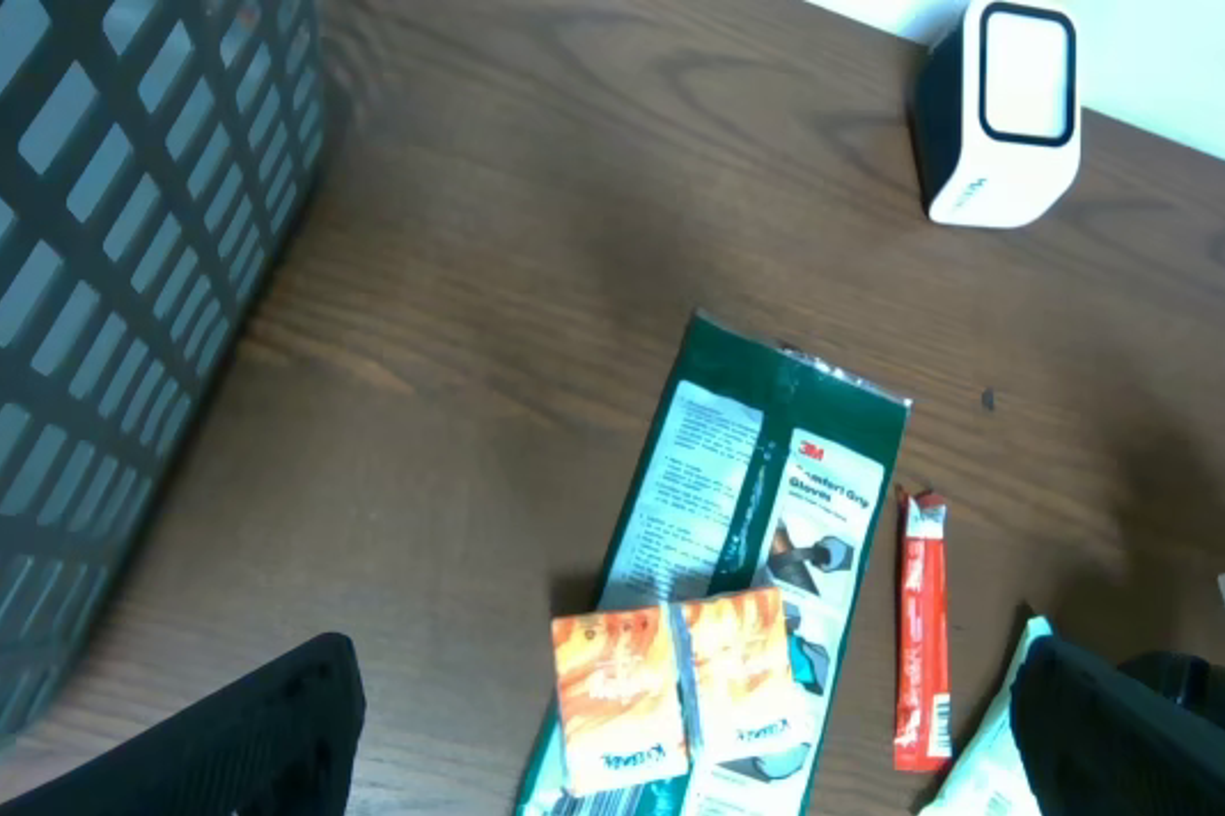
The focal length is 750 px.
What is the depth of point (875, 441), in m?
0.438
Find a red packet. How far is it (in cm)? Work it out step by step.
Pixel: (923, 688)
Opposite edges: (923, 493), (923, 771)
Apparent size = 771 − 493 = 278 px
Actual size ≈ 14.9 cm
Distance from the camera = focal length × actual size ÷ apparent size = 750 × 14.9 ÷ 278 = 40.2 cm
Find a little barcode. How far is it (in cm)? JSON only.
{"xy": [939, 736], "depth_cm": 39.7}
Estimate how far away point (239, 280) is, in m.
0.327
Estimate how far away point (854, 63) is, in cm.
53.0
